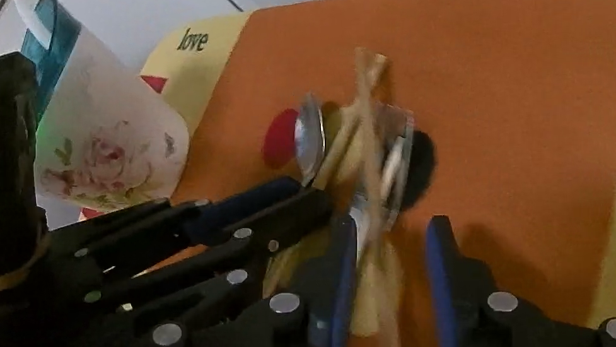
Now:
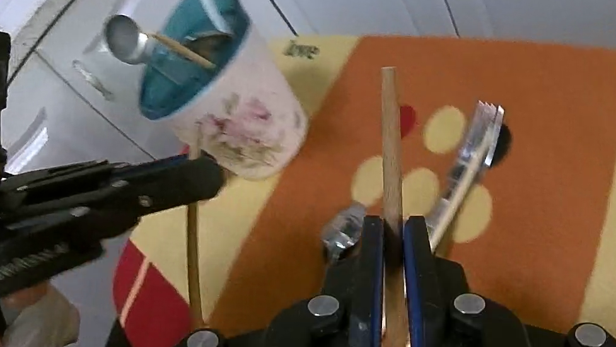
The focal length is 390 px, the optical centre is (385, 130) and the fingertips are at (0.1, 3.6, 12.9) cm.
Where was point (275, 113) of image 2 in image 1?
[132, 147]
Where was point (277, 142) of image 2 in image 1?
[145, 179]
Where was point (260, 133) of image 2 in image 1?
[118, 175]
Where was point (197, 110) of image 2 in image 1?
[38, 164]
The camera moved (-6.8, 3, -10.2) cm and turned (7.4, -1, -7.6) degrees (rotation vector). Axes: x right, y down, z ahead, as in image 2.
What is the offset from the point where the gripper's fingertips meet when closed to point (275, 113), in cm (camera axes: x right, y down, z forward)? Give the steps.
Same point in image 1: (132, 147)
Lens distortion: too large to triangulate
Depth by eye ≈ 31.2 cm
Right of the camera ≈ -9.0 cm
Down from the camera ≈ -1.3 cm
Offset = (right, down, depth) − fingertips = (-9.0, -1.3, 31.2) − (0.1, 3.6, 12.9) = (-9.1, -4.9, 18.3) cm
Between the fingers? no
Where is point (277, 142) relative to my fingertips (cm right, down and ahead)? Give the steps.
Same point in image 1: (145, 179)
Lens distortion: too large to triangulate
Depth by eye ≈ 32.3 cm
Right of the camera ≈ -9.1 cm
Down from the camera ≈ 1.1 cm
Offset = (right, down, depth) − fingertips = (-9.1, 1.1, 32.3) − (0.1, 3.6, 12.9) = (-9.2, -2.5, 19.4) cm
Between the fingers? no
